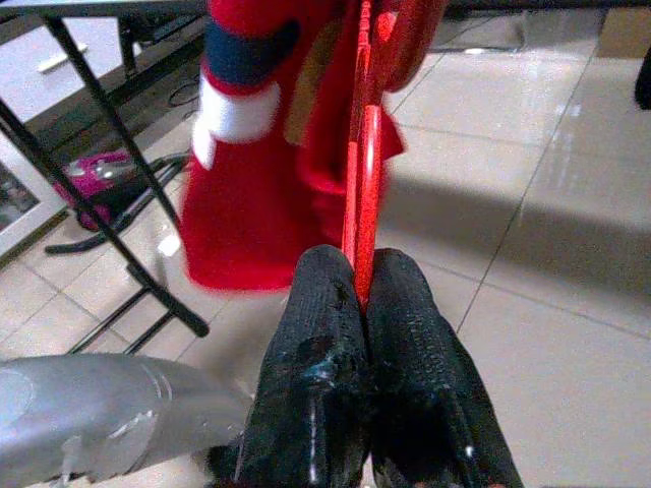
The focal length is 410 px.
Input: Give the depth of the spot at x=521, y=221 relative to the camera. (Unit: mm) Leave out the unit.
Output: 1055
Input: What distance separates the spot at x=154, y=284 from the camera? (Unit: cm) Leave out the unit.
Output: 107.7
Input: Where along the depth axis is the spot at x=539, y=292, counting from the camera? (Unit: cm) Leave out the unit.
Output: 92.3
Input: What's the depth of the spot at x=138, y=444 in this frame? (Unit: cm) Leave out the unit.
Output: 34.0
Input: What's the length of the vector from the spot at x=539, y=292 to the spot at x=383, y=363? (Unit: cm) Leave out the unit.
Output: 98.8
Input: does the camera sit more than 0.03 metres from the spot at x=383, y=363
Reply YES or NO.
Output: YES
